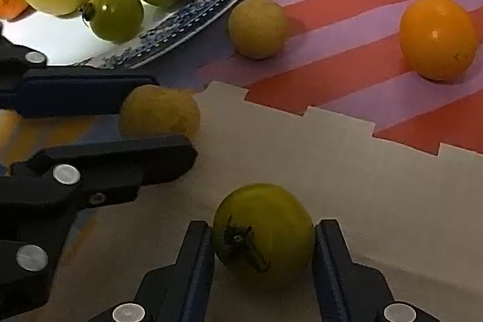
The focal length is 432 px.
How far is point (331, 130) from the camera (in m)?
0.155
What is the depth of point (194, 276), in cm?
9.2
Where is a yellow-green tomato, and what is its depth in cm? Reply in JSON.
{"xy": [263, 242], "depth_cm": 10.4}
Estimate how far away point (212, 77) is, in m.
0.181
